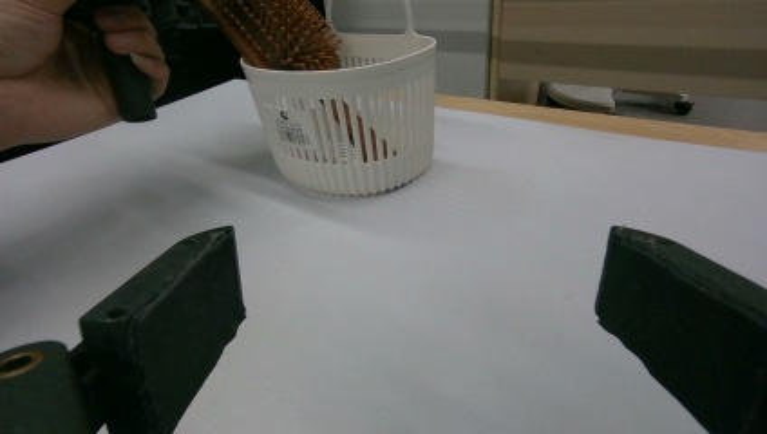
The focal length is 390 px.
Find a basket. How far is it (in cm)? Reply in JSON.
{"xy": [348, 116], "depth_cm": 27.4}
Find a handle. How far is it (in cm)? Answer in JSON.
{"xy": [407, 24], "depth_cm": 30.9}
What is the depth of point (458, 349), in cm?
19.2
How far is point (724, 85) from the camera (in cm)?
111.0
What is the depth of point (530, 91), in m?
1.85
